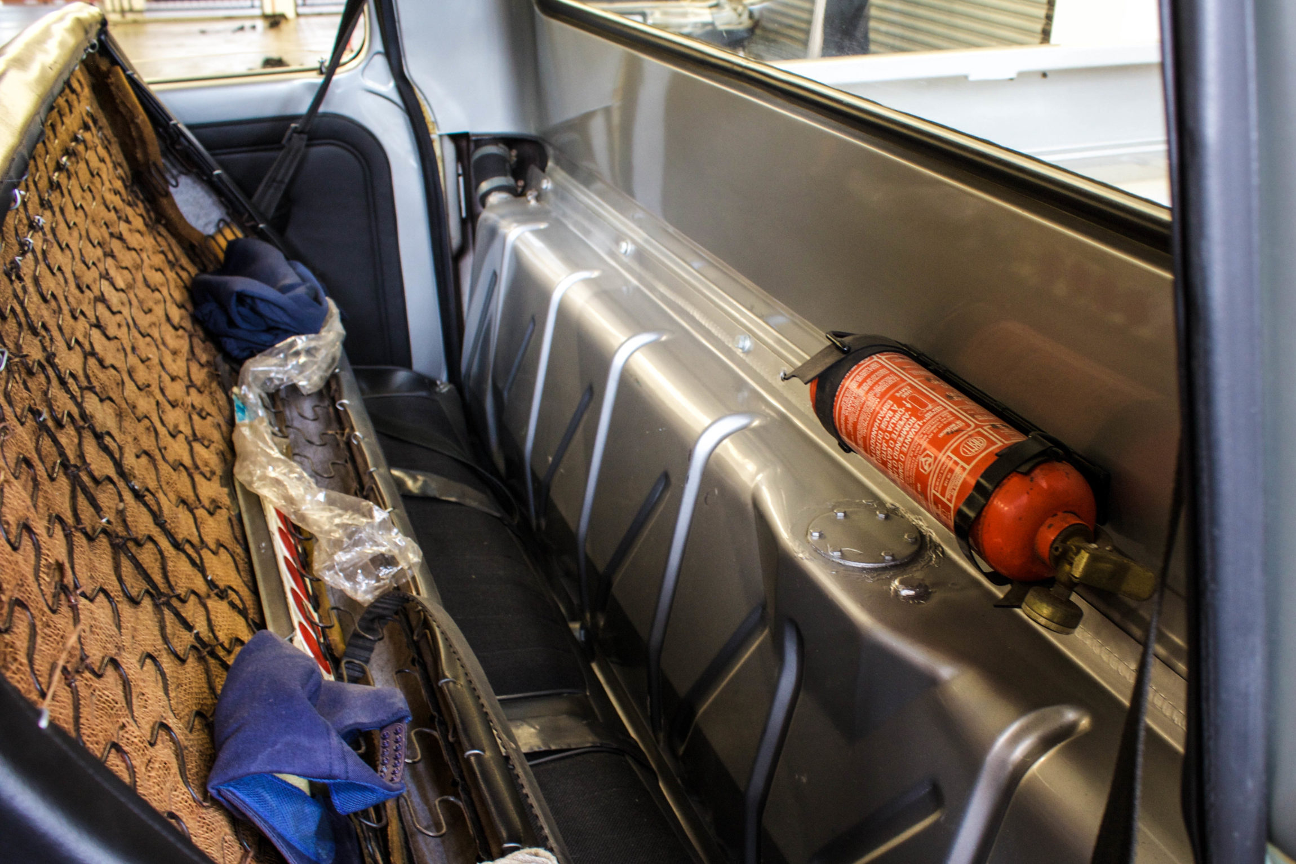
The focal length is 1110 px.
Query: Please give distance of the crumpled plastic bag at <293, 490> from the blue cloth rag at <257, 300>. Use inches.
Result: 13.6
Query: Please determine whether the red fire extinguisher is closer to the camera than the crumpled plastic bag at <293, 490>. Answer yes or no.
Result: Yes.
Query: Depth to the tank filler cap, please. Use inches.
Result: 36.6
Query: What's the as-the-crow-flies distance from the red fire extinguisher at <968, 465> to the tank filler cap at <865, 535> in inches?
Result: 5.8
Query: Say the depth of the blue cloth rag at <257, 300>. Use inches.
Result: 53.9
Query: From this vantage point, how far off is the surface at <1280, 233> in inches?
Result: 19.2
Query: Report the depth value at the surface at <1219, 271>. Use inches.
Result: 18.7
